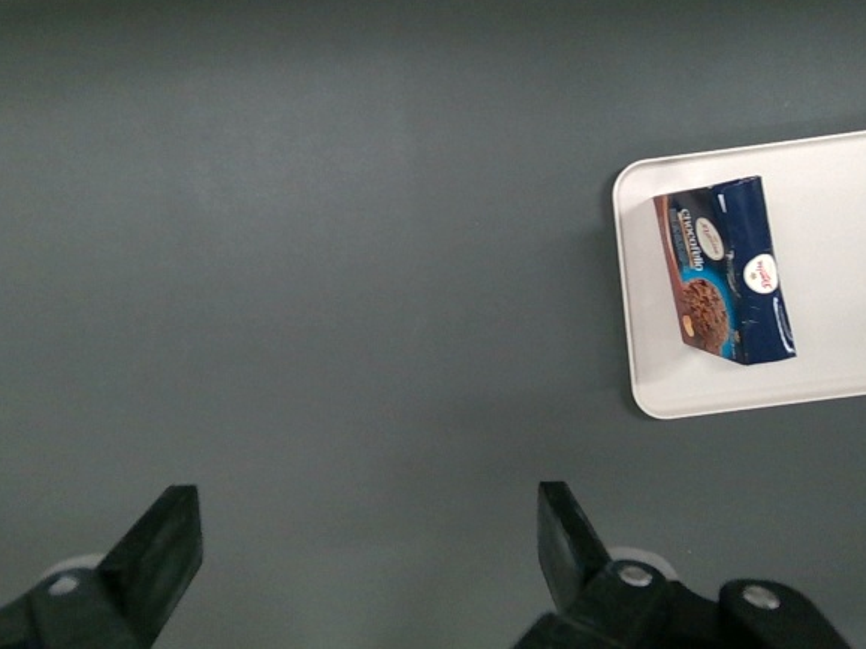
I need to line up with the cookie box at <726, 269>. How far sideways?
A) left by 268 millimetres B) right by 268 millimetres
B
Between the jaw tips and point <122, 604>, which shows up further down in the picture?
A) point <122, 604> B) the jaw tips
A
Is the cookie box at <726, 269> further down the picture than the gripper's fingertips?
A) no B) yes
A
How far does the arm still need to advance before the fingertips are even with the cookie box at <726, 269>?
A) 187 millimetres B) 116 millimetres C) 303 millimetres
C
